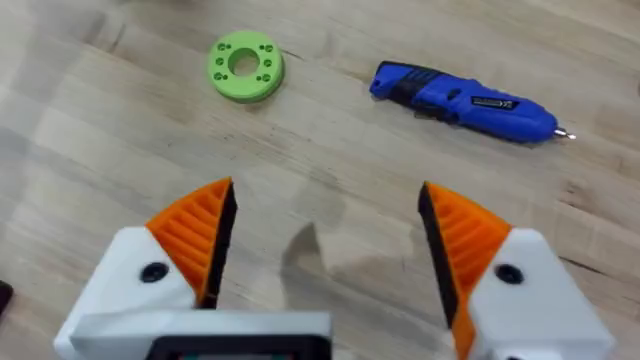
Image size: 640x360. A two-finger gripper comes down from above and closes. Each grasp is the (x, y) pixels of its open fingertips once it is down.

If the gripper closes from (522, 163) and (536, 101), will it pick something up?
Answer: No

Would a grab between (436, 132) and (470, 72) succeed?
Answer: Yes

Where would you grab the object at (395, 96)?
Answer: [[449, 131], [468, 78]]

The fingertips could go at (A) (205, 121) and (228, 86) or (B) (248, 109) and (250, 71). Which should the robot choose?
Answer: B

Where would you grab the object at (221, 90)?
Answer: [[248, 69], [288, 51]]

